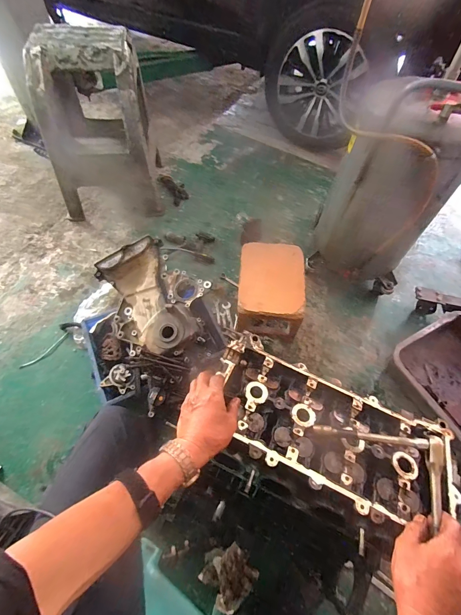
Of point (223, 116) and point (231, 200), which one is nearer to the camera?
point (231, 200)

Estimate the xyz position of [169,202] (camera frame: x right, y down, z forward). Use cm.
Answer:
(-28.6, -49.1, 140.3)

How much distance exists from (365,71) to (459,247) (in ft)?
2.985

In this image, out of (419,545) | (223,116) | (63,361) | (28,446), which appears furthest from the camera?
(223,116)

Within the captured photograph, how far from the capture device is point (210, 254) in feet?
4.307

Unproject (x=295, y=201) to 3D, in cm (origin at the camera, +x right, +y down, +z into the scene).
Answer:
(32.5, -53.4, 150.3)

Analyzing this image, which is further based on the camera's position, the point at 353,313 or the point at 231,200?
the point at 231,200

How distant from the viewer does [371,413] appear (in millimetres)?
541

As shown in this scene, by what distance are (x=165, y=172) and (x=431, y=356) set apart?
1.459m

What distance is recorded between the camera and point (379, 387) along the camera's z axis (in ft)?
3.425

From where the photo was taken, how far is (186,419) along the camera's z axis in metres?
0.447

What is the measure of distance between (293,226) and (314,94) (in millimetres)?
720

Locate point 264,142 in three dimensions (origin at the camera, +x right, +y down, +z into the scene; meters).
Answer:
(0.193, -0.936, 1.704)

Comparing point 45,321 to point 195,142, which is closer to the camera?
point 45,321

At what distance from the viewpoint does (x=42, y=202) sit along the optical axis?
1.433 meters

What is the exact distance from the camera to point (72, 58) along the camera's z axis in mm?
1049

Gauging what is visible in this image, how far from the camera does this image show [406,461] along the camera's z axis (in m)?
0.484

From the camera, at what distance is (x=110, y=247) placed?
4.388 feet

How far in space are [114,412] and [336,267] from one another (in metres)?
0.897

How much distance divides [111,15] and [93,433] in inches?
83.17

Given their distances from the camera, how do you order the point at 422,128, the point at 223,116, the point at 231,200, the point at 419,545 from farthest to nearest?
the point at 223,116 → the point at 231,200 → the point at 422,128 → the point at 419,545

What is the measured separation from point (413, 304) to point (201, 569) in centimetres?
107.2

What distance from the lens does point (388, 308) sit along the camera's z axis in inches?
43.10
